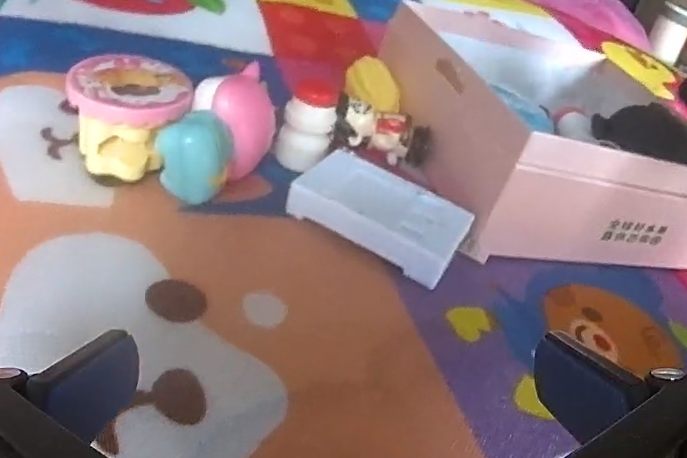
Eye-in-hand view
Drawing a vertical line through the red cap at (314, 92), how many of the black plush toy and the red cap at (314, 92) lie strictly to its left in the picture: one or none?
None

If the aim is to nudge the red cap at (314, 92) so it ends up nearer the black plush toy, should the gripper contact the red cap at (314, 92) on its left or right side from the camera's perspective?
Left

